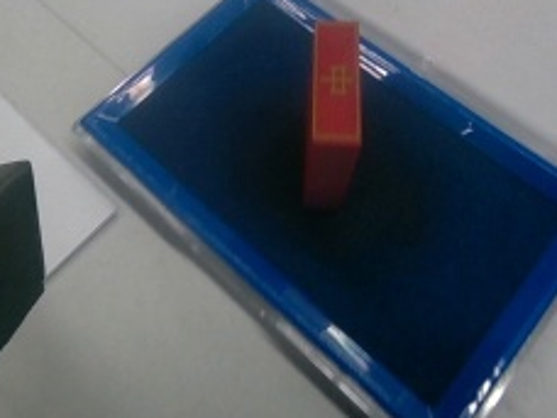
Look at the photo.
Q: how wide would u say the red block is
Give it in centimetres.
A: Something like 1 centimetre.
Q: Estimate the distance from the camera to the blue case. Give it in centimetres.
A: I'd estimate 14 centimetres.
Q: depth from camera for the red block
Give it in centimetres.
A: Around 11 centimetres.
